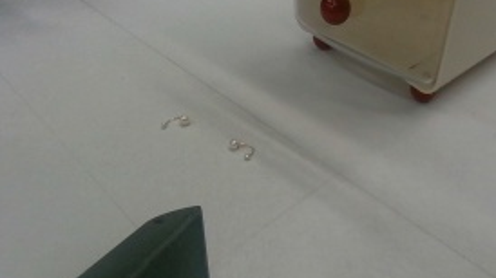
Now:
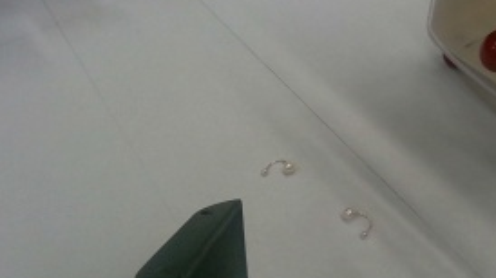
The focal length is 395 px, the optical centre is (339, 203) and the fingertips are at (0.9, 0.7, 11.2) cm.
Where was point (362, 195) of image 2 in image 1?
[246, 132]
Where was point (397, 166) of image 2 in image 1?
[275, 113]
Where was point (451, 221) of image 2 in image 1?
[319, 143]
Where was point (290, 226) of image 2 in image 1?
[186, 159]
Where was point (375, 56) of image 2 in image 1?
[259, 46]
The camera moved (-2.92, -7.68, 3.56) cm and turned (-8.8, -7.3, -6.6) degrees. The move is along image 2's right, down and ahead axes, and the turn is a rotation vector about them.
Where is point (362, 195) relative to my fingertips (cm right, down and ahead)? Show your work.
In image 1: (246, 132)
Lens distortion: small
With the camera's turn undone = (246, 132) rotated by (8.8, 7.3, 6.6) degrees = (307, 62)
Shift in y = 62 − 195 = -133 px
Pixels from centre = 62 − 203 = -141 px
Depth = (focal length × move down − pixels from centre × move ahead) ÷ shift = (395 × (-7.68) − (-141) × 3.56) ÷ (-133) = (-3033.6 − (-501.96)) ÷ (-133) = -2531.64 ÷ (-133) = 19.0 cm
Right of the camera = (x − centre x) × depth ÷ focal length = (362 − 339) × 19.0 ÷ 395 = 1.1 cm
Down from the camera = (y − centre y) × depth ÷ focal length = (195 − 203) × 19.0 ÷ 395 = -0.4 cm
Offset = (right, down, depth) − fingertips = (1.1, -0.4, 19.0) − (0.9, 0.7, 11.2) = (0.2, -1.1, 7.8) cm
Between the fingers? no
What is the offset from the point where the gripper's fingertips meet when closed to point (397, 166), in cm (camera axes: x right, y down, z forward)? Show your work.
In image 1: (275, 113)
Lens distortion: small
With the camera's turn undone = (275, 113) rotated by (8.8, 7.3, 6.6) degrees = (339, 44)
Shift in y = 44 − 166 = -122 px
Pixels from centre = 44 − 203 = -159 px
Depth = (focal length × move down − pixels from centre × move ahead) ÷ shift = (395 × (-7.68) − (-159) × 3.56) ÷ (-122) = (-3033.6 − (-566.04)) ÷ (-122) = -2467.56 ÷ (-122) = 20.2 cm
Right of the camera = (x − centre x) × depth ÷ focal length = (397 − 339) × 20.2 ÷ 395 = 3.0 cm
Down from the camera = (y − centre y) × depth ÷ focal length = (166 − 203) × 20.2 ÷ 395 = -1.9 cm
Offset = (right, down, depth) − fingertips = (3.0, -1.9, 20.2) − (0.9, 0.7, 11.2) = (2.1, -2.6, 9.0) cm
Between the fingers? no
